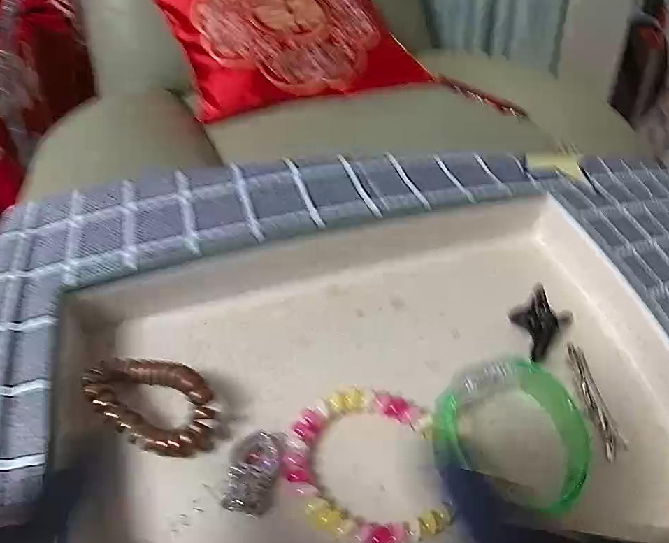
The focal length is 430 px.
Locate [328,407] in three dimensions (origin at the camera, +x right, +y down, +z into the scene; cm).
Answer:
(-0.2, 5.4, 16.7)

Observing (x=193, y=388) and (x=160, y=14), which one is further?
(x=160, y=14)

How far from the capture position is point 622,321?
21.3 centimetres

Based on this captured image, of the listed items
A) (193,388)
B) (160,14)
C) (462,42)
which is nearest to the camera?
(193,388)

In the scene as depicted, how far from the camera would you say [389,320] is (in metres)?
0.211

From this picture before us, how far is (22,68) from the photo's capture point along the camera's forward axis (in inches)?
26.49

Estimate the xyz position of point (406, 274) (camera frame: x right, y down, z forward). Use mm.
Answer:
(40, 1, 235)

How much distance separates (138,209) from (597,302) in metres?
0.303

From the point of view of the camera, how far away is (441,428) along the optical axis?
156 mm

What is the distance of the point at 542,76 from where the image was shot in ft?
2.423

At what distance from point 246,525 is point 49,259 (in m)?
0.206

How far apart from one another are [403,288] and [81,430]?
6.66 inches

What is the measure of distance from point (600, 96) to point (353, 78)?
2.622 feet

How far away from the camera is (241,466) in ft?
0.480

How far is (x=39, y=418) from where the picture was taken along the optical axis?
158 millimetres

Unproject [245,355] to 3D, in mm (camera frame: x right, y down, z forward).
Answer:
(-40, 38, 190)

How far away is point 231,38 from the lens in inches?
24.11

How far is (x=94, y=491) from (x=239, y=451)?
61 mm

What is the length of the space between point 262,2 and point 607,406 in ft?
2.418

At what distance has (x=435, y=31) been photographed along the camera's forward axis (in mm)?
1044

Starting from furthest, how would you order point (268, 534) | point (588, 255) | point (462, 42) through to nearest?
point (462, 42), point (588, 255), point (268, 534)

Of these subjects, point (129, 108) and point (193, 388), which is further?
point (129, 108)

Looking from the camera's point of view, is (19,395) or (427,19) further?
(427,19)
